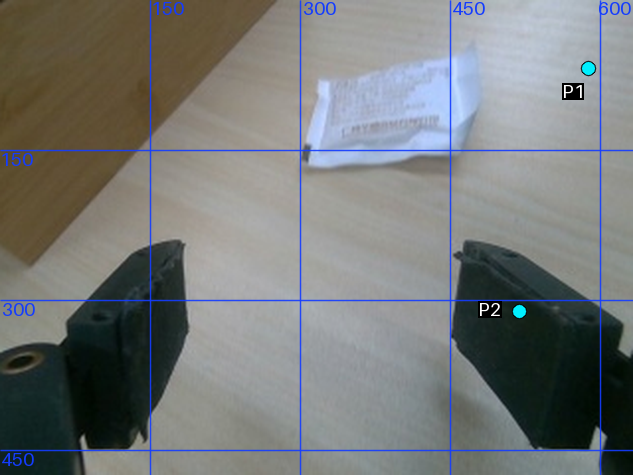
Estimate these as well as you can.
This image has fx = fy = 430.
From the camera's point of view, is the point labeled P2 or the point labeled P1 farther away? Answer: the point labeled P1
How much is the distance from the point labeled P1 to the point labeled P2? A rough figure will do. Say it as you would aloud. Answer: one hundred fifty-three millimetres
